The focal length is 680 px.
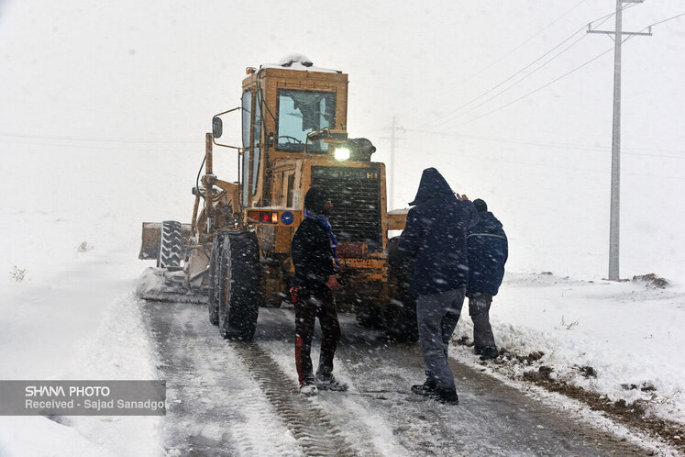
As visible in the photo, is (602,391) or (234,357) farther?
(234,357)

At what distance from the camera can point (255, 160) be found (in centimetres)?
977

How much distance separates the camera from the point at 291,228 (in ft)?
26.5

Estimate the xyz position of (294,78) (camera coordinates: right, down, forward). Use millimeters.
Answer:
(-670, -2106, 9516)

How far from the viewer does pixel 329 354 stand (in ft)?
20.2

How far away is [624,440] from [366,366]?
284 cm

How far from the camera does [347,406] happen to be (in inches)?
217

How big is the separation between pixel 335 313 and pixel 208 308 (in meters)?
4.53

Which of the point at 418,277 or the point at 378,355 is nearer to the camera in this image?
the point at 418,277

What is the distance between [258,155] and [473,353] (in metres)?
4.12

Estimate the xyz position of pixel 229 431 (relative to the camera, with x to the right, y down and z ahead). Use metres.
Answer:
(-0.80, 1.43, 4.78)

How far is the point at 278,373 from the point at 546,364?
8.84 ft

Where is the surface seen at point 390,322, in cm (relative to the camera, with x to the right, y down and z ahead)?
(61, 121, 871)

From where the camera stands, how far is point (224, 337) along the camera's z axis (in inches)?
324

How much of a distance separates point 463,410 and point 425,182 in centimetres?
195

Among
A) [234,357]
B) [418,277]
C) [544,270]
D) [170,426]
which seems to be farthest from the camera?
[544,270]

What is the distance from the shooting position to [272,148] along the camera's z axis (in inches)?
373

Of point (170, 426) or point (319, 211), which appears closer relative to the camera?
point (170, 426)

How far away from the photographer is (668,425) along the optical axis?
5137 mm

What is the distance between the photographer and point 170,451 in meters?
4.34

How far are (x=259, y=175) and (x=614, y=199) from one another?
1406 cm

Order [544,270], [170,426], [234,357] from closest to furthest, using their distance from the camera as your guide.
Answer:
[170,426], [234,357], [544,270]

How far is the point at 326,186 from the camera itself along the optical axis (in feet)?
26.5
